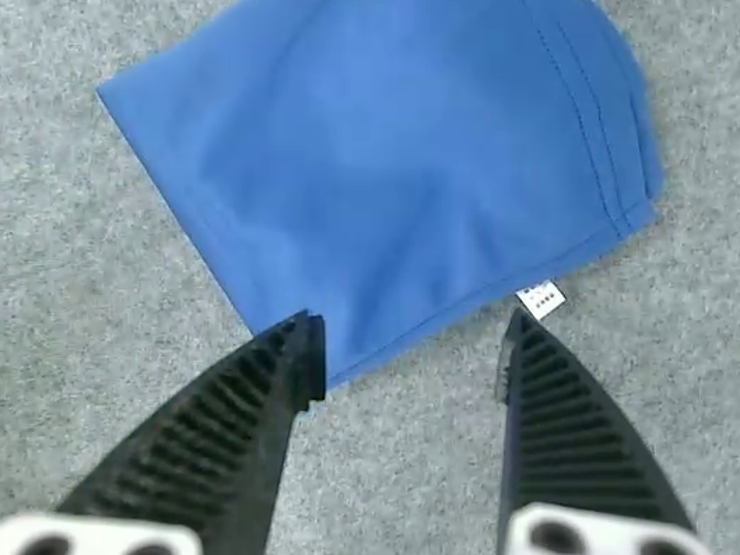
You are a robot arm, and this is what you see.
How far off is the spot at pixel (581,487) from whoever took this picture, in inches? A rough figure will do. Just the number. 3
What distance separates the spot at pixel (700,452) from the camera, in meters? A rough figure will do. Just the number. 0.28
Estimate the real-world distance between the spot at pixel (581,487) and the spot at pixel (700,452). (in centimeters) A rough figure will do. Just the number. 23
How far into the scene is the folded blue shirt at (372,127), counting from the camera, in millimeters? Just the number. 228
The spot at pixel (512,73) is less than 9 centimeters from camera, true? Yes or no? No
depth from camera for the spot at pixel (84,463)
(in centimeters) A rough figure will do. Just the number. 27
